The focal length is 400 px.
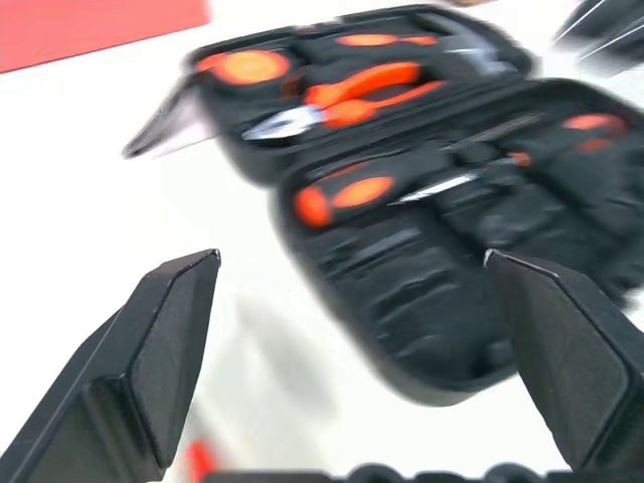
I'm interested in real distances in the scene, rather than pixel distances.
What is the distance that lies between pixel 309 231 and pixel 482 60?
218 millimetres

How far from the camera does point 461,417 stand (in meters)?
0.159

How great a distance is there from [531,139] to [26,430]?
278mm

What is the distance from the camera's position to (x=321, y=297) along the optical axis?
193mm

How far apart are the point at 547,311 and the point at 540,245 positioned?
140mm

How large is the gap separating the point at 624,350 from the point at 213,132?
9.54 inches

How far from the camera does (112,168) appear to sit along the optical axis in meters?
0.258

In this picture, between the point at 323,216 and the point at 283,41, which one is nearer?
the point at 323,216

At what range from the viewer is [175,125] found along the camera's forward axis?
286 mm

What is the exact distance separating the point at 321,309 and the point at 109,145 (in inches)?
7.70

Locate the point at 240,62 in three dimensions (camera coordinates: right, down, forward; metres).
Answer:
(-0.057, -0.126, 0.275)

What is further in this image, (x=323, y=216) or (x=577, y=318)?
(x=323, y=216)

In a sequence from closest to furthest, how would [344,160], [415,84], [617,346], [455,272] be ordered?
[617,346]
[455,272]
[344,160]
[415,84]

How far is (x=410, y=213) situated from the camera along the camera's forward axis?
0.213 meters

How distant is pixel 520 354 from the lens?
0.087 metres

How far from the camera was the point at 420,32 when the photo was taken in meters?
0.325

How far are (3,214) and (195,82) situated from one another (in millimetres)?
147

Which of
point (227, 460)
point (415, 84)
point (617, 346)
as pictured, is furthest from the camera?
point (415, 84)

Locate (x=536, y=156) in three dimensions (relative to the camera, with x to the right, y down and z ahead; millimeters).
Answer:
(130, -53, 241)

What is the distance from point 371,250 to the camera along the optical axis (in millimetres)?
195

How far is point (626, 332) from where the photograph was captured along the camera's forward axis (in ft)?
0.209

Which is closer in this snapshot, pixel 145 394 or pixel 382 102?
pixel 145 394

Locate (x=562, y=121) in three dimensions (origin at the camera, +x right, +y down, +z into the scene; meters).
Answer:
(0.161, -0.082, 0.265)
